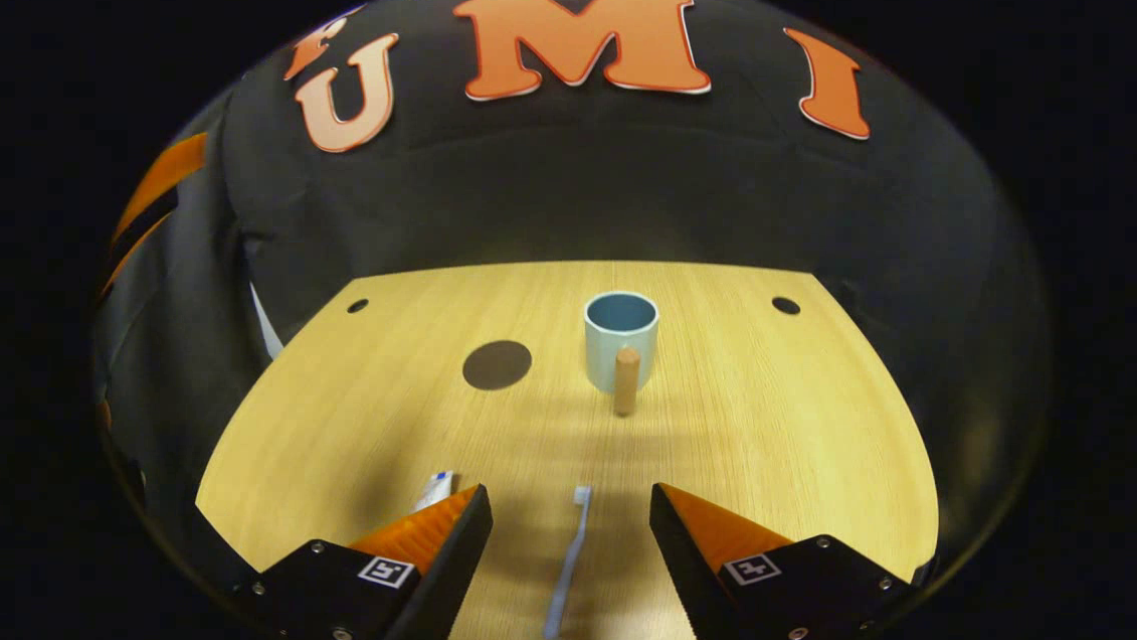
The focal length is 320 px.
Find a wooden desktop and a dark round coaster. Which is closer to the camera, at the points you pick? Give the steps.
Wooden desktop: at (773, 439), depth ≈ 28.2 cm
Dark round coaster: at (496, 365), depth ≈ 41.6 cm
Compare the depths: 28.2 < 41.6
Closer to the camera: wooden desktop
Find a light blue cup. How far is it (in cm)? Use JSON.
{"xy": [619, 333], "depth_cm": 30.6}
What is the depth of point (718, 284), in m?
0.519
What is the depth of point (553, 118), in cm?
40.3
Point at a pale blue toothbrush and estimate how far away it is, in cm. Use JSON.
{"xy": [563, 579], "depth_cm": 20.5}
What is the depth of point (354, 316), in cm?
56.4
